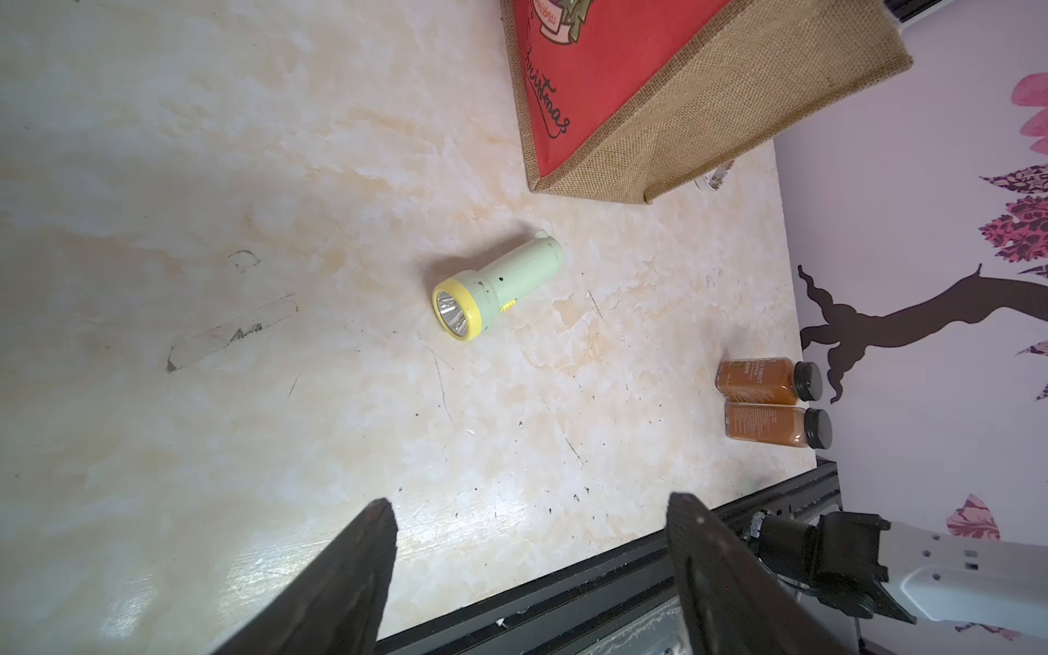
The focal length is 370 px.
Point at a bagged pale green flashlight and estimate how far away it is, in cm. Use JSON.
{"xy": [475, 294], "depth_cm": 25.6}
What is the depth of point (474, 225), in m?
0.31
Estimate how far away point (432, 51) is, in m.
0.31
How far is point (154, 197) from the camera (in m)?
0.20
